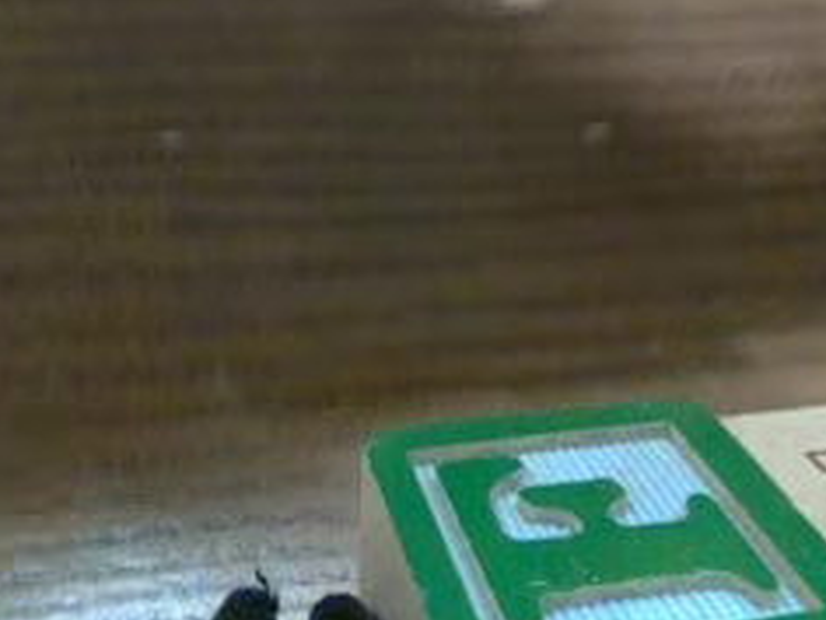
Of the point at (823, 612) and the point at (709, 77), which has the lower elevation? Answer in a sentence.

The one that's lower is the point at (709, 77).

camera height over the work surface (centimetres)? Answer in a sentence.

The lens's height over the work surface is 12.3 centimeters.

